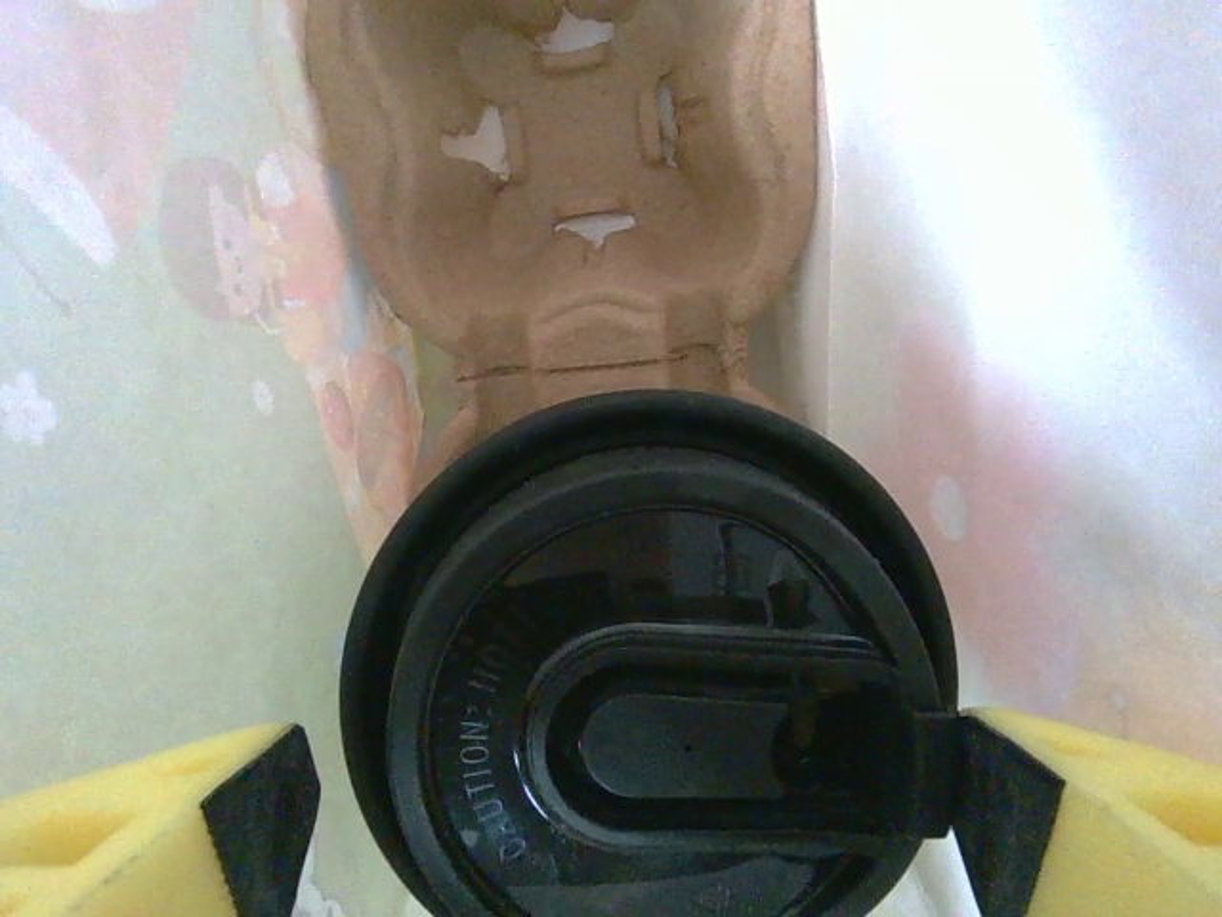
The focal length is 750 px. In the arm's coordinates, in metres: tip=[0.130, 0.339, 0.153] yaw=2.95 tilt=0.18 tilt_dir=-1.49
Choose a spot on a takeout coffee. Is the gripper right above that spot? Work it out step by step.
Takeout coffee: at (650, 736)
Going straight down, the gripper lands at: (630, 743)
Error right in the image ≈ 0.003 m
Error up in the image ≈ 0.001 m
Image right, in the arm's axes = (cos(yaw), sin(yaw)) = (cos(2.95), sin(2.95)) = (-0.982, 0.190)
Image up, in the arm's axes = (-sin(yaw), cos(yaw)) = (-0.190, -0.982)
Move = error right × image right + error up × image up = 0.003 × (-0.982, 0.190) + 0.001 × (-0.190, -0.982) = (-0.003, 0.000) m
Goal = tip + move = (0.130, 0.339) + (-0.003, 0.000) = (0.127, 0.339) m
Distance to move = √((-0.003)² + 0.000²) = 0.003 m
Lined up (within 0.02 m)? 0.003 < 0.02, so yes
